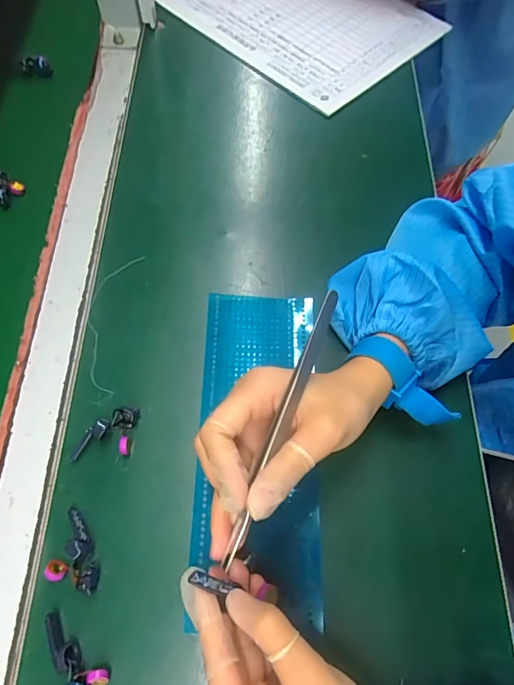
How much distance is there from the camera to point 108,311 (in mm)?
360

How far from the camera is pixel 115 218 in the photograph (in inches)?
15.93

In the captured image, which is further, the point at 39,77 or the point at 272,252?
the point at 39,77

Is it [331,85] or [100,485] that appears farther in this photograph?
[331,85]

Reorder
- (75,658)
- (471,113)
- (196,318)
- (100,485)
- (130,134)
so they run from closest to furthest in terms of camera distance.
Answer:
(75,658) < (100,485) < (196,318) < (130,134) < (471,113)

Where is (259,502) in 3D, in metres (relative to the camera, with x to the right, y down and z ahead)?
(0.001, 0.079, 0.207)

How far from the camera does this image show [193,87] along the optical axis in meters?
0.495

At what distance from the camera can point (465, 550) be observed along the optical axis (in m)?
0.276

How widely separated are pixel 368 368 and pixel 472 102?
0.635 meters

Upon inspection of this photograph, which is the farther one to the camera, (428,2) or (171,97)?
(428,2)

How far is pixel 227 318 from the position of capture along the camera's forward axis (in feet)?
1.178

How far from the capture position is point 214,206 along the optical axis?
0.413m

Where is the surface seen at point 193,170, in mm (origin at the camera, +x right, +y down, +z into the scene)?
(-60, -156, 430)

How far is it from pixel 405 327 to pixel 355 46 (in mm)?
373

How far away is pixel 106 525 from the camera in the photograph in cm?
27.8

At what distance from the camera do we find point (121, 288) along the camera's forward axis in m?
0.372

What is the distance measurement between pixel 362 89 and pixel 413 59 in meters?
0.071

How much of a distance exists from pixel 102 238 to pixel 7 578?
27.2cm

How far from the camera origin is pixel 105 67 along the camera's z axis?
0.499 metres

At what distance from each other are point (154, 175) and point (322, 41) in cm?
25.1

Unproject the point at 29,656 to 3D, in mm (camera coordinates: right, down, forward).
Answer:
(-137, 189, 243)

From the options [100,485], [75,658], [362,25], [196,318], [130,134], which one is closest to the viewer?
[75,658]

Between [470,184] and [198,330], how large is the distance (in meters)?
0.221
